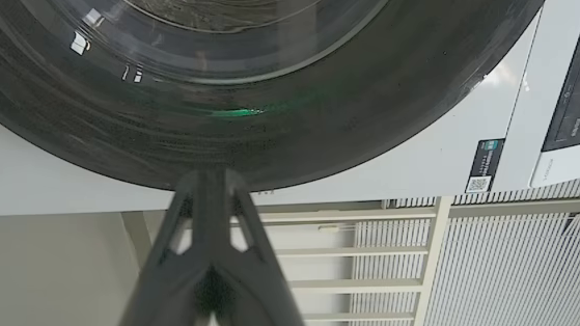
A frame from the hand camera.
Query: Please tell me the depth of the spot at pixel (x=45, y=261) as seen from the camera. Tell me briefly.
Result: That's 1096 mm.
Query: what is distance between the spot at pixel (x=120, y=164) and the spot at pixel (x=329, y=150)
Tell me briefly.
Result: They're about 181 mm apart.
Query: Looking at this photo, what's the depth of the spot at pixel (x=120, y=164)? Tell me briefly.
Result: Looks like 425 mm.
